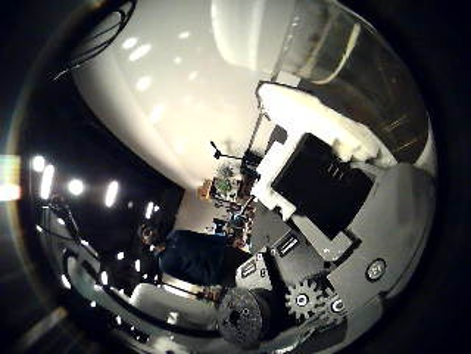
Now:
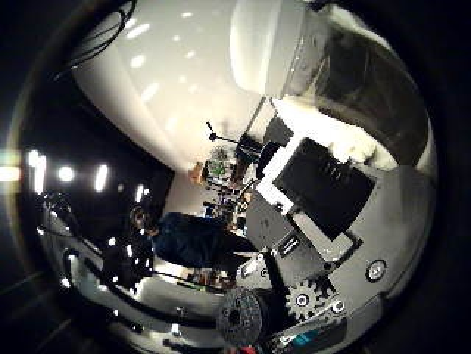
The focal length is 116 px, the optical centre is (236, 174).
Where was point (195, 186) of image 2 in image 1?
[204, 204]
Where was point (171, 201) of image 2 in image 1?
[181, 219]
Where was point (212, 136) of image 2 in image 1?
[217, 154]
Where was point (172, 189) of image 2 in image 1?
[182, 207]
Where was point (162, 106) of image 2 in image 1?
[169, 128]
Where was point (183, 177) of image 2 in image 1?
[192, 195]
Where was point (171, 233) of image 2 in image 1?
[177, 248]
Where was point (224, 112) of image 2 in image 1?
[227, 132]
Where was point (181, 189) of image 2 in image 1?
[191, 207]
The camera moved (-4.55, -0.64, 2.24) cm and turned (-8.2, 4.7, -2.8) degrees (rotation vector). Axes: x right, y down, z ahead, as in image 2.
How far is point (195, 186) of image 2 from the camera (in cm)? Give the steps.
Match in image 1: (204, 204)
Lens distortion: small
Without the rotation = (204, 204) rotated by (8.2, -4.7, 2.8) degrees = (193, 186)
Shift in x = 193 − 195 = -2 px, too small to triangulate
Estimated depth ≈ 513.6 cm
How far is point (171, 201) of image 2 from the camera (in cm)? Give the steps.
Match in image 1: (181, 219)
Lens distortion: too large to triangulate
Estimated depth ≈ 488.2 cm
